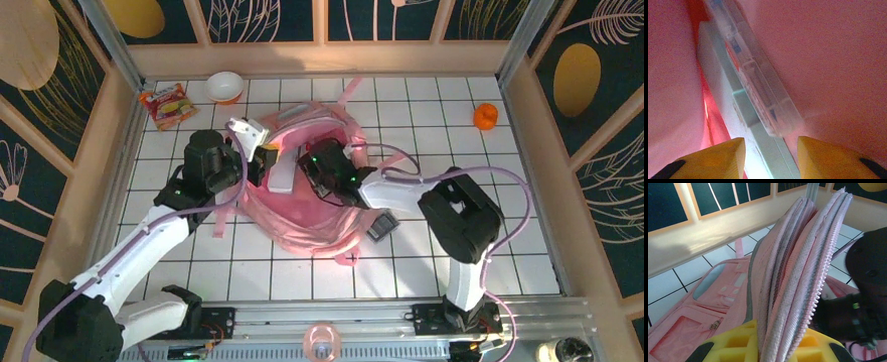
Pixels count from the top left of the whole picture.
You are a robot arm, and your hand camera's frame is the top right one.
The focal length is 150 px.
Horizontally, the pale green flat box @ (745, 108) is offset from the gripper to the left.
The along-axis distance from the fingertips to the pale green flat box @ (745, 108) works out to 0.04 meters.
